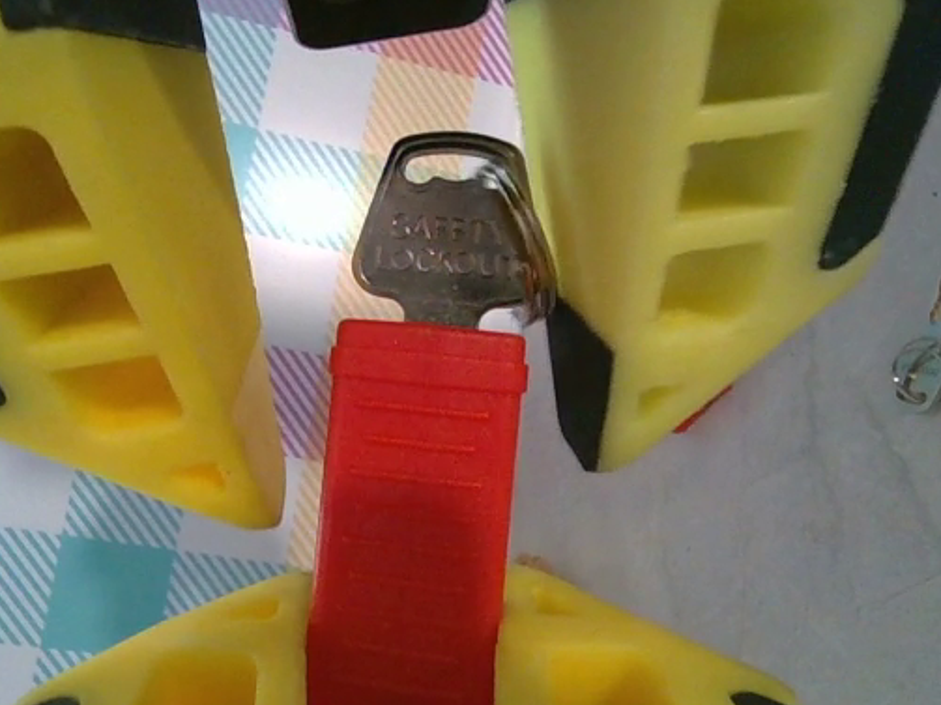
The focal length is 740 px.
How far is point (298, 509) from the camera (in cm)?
60.5
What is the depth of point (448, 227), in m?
0.09
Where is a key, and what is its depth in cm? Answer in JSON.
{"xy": [440, 244], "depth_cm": 8.7}
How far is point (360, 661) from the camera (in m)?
0.07
